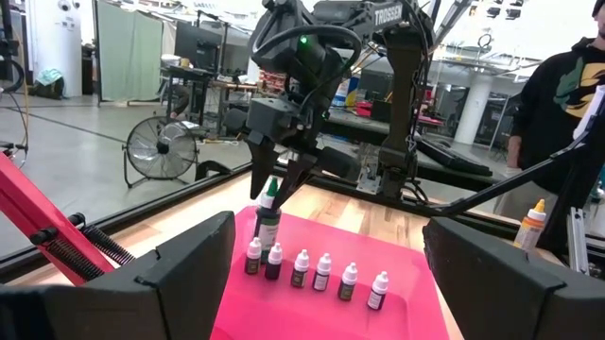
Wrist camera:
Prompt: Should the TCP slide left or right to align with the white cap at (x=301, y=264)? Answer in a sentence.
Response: Aligning the TCP with the white cap at (x=301, y=264) requires a shift to the left.

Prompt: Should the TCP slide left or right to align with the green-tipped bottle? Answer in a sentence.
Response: Aligning the TCP with the green-tipped bottle requires a shift to the left.

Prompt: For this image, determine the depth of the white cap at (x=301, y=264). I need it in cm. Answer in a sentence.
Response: From the viewpoint of this photo, the white cap at (x=301, y=264) is 41.6 centimetres away.

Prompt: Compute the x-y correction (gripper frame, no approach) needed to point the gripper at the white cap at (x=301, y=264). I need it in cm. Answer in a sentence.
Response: Aligning the claw with the white cap at (x=301, y=264) in the tool frame takes 1.7 centimetres to the left and 20.4 centimetres down.

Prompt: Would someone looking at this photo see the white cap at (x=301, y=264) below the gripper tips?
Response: Yes.

